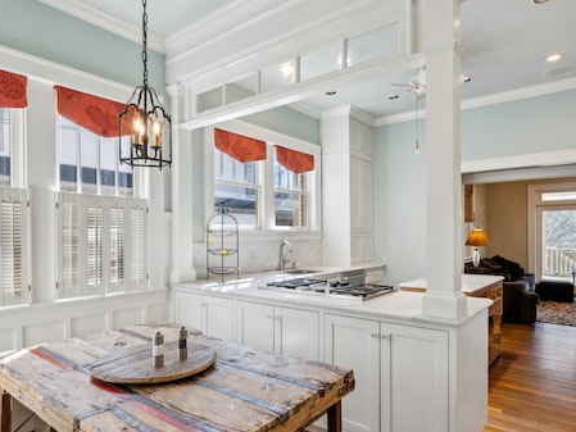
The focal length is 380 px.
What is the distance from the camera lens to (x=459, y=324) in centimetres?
192

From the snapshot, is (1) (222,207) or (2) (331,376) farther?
(1) (222,207)

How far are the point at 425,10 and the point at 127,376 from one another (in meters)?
2.32

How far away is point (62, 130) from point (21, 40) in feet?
2.04

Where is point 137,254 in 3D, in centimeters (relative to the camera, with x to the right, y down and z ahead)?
(-128, 33, 326)

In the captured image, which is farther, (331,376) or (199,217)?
(199,217)

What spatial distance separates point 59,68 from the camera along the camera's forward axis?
2.85 meters

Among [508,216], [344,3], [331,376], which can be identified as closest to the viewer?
[331,376]

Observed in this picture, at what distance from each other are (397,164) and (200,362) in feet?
15.2

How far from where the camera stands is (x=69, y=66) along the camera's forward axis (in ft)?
9.65

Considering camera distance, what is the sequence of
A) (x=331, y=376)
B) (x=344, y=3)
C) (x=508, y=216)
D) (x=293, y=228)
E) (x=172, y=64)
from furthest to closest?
(x=508, y=216) → (x=293, y=228) → (x=172, y=64) → (x=344, y=3) → (x=331, y=376)

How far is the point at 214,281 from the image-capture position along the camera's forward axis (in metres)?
3.58

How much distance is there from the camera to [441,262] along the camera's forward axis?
6.73 ft

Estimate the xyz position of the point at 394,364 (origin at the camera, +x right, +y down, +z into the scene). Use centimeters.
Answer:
(60, 84, 212)

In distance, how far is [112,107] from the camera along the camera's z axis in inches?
124

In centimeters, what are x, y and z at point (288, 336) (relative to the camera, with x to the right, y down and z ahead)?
(0, 83, 257)

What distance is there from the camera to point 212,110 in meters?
3.26

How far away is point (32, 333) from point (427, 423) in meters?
2.65

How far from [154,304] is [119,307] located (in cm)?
32

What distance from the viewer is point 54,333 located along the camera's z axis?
277 centimetres

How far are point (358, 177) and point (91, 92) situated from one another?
3505 mm

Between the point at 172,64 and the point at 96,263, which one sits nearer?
the point at 96,263

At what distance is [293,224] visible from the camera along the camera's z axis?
514 centimetres
